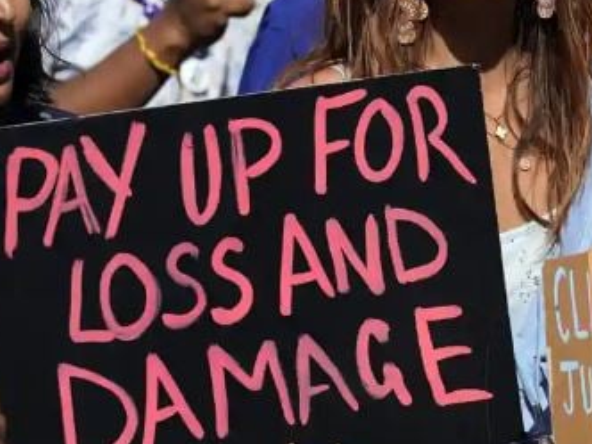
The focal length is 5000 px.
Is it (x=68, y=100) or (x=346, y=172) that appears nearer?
(x=346, y=172)

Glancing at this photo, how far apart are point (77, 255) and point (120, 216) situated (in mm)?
110

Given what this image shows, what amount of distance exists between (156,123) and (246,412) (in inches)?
18.0

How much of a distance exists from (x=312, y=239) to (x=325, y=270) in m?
0.05

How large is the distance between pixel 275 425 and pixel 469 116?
1.98ft

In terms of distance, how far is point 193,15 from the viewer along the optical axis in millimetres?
9999

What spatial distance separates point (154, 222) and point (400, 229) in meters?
0.43

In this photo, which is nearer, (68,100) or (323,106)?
(323,106)

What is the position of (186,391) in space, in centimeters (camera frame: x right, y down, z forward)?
(-16, 25, 750)

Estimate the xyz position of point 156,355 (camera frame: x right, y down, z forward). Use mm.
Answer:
(-209, 200, 7474)

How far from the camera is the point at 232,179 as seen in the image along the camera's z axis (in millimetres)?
7586

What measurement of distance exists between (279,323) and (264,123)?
307 mm

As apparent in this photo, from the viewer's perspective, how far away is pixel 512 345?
7845mm

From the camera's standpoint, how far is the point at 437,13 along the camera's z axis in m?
8.59

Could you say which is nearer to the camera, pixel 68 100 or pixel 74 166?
pixel 74 166

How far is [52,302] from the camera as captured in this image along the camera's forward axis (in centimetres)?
735

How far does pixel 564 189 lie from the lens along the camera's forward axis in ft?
26.6

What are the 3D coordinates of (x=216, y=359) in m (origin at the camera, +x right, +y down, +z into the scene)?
(-0.12, 0.21, 7.52)

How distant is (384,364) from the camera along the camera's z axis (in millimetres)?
7640

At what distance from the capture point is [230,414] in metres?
7.52

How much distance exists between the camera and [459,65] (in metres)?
8.26
